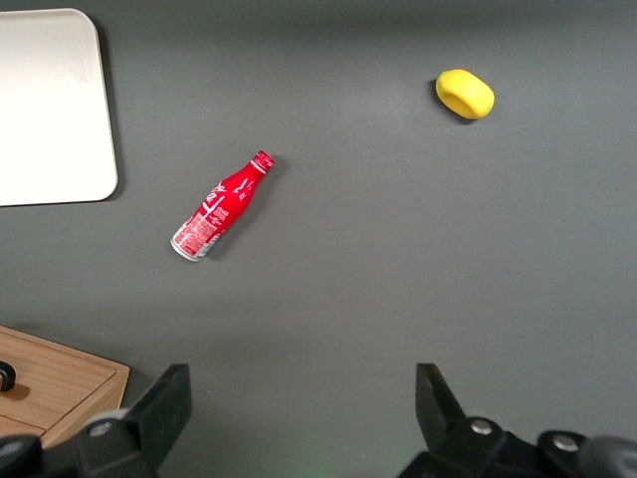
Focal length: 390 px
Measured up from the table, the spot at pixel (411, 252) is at 0 mm.
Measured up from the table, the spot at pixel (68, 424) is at 138 mm.
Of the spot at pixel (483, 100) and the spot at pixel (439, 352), the spot at pixel (439, 352) is lower.
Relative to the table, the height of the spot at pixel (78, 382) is 69 mm.
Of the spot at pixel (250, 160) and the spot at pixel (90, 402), the spot at pixel (250, 160) is lower.
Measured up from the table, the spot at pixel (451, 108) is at 20 mm.
